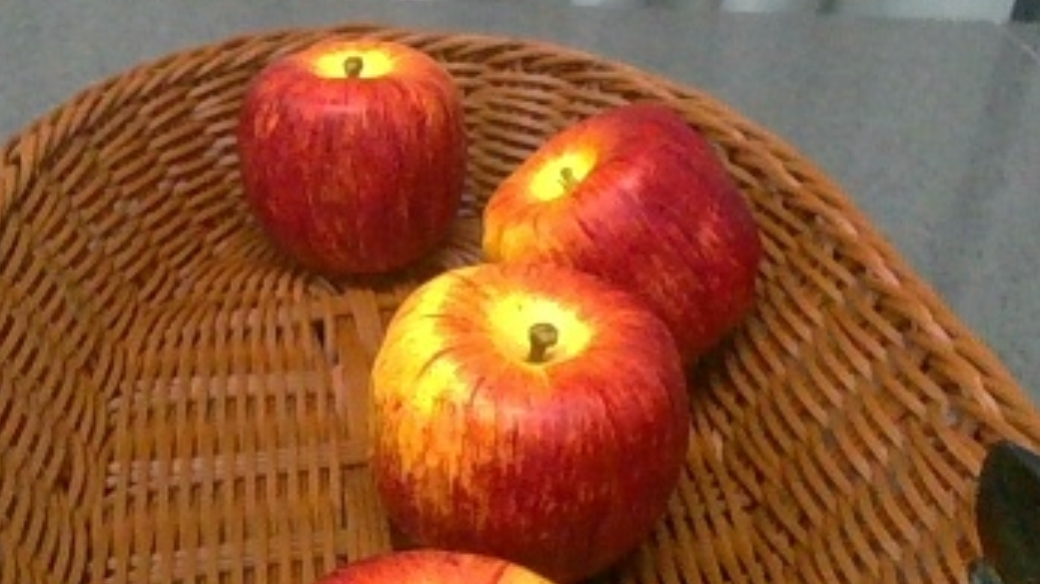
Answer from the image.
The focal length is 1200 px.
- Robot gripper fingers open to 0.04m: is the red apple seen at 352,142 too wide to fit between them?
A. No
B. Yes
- B.
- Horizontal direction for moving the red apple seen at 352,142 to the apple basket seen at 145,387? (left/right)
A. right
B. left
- B.
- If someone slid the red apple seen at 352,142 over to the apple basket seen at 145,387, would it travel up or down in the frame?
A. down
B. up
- A.
